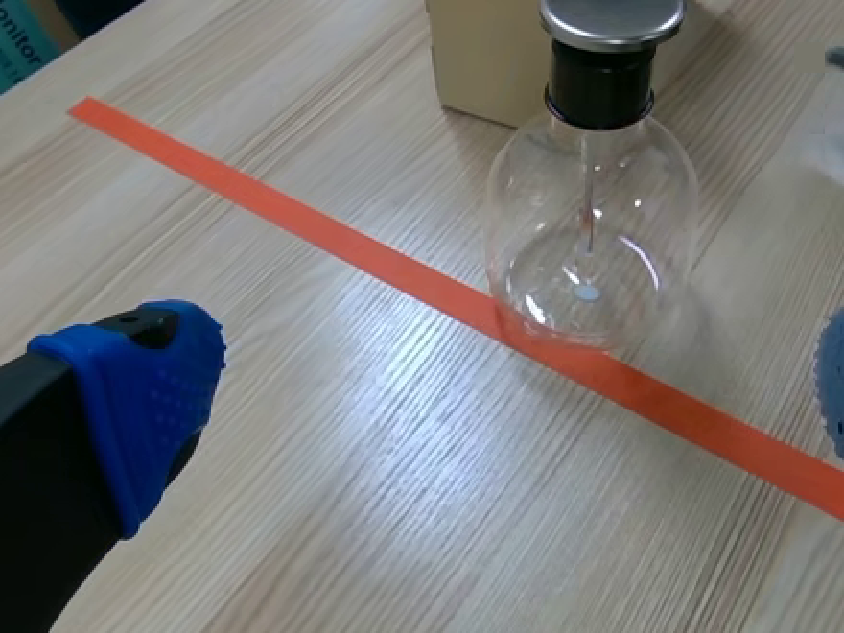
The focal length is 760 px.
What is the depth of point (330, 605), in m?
0.29
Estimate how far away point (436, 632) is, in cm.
28.3
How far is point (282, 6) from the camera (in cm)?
55.5
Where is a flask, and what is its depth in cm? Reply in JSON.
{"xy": [591, 190], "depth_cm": 29.8}
